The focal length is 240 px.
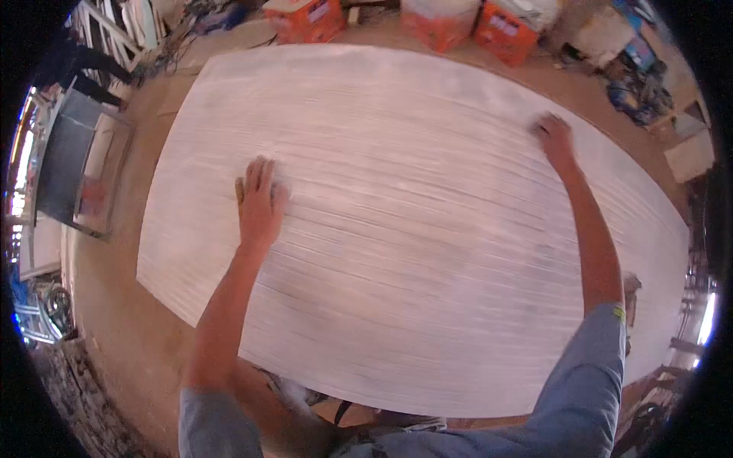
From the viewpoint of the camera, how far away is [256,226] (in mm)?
378

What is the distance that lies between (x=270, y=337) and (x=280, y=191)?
0.910 feet

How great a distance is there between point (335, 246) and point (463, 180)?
245 millimetres

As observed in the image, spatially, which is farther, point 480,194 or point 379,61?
point 379,61

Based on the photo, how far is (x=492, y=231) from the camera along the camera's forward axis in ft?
1.186

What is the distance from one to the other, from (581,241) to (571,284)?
0.148 metres

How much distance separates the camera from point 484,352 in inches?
13.52

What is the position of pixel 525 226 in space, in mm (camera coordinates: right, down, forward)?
(298, 7, 359)

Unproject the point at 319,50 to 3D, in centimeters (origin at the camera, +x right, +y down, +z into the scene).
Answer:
(-10.7, -40.9, 43.9)

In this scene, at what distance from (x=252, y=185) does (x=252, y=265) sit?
144mm

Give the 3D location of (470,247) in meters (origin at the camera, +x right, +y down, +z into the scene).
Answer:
(0.177, 0.041, 0.361)

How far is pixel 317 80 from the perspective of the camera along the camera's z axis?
16.43 inches

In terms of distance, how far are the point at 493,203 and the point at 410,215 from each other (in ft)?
0.503

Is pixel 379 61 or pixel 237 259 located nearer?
pixel 237 259

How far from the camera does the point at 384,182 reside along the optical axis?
39.2 centimetres

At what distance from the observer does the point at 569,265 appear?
1.108 ft

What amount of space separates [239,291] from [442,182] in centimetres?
37.4

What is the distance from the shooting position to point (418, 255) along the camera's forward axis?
37.1 cm

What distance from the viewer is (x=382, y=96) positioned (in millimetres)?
401

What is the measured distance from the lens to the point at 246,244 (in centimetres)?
36.7
